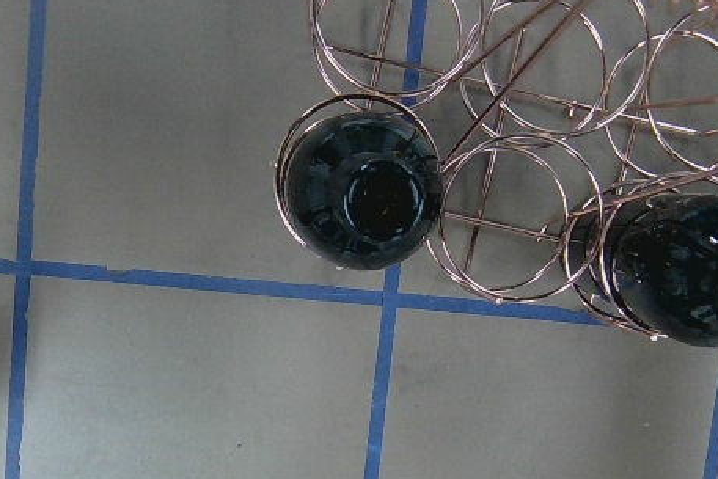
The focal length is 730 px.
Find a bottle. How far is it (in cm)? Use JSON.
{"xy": [362, 195], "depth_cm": 22.4}
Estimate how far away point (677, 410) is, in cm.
49.9
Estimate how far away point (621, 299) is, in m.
0.36
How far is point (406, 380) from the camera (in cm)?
49.2
